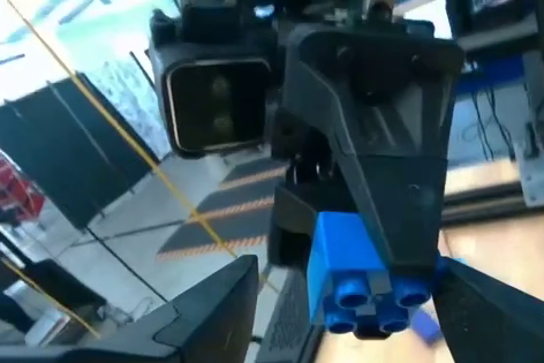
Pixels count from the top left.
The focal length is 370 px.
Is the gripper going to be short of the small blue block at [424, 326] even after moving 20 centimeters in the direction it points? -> Yes.
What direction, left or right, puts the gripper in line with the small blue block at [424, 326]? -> Going by the photo, right.
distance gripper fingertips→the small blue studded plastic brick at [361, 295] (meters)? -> roughly 0.02 meters
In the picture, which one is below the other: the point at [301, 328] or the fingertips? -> The point at [301, 328] appears below the fingertips in the picture.
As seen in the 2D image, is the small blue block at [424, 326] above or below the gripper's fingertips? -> In the 2D image, the small blue block at [424, 326] is below the gripper's fingertips.
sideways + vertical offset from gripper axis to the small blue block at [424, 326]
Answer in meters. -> The gripper should go 0.12 meters to the right and 0.23 meters down.
